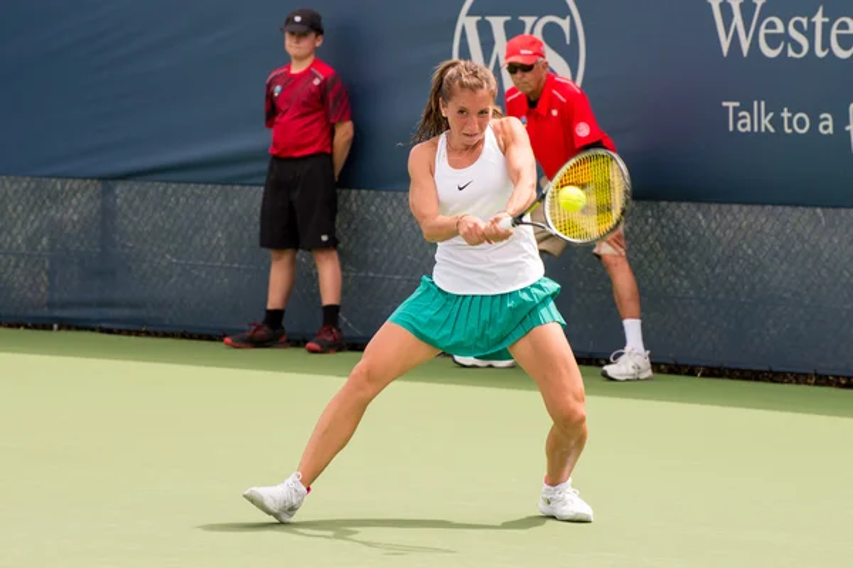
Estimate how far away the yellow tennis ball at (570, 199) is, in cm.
1103.1
